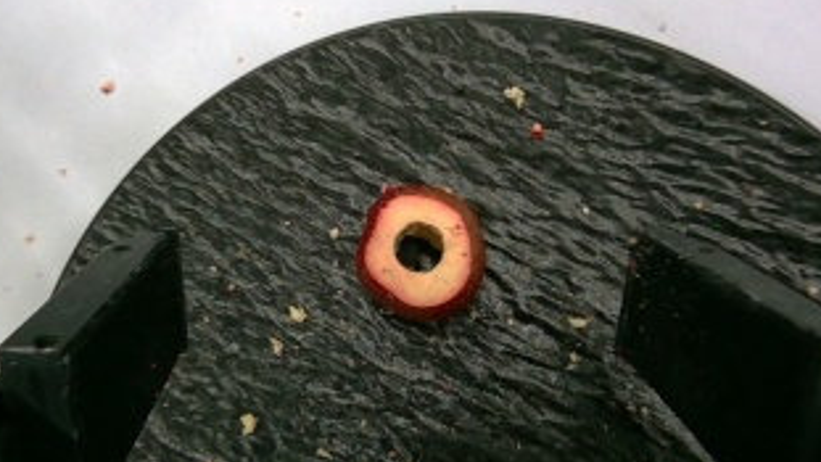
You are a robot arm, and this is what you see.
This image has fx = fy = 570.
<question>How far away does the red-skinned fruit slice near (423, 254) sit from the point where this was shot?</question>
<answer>12.7 centimetres.</answer>
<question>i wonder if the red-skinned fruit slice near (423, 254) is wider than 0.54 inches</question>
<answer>Yes.</answer>
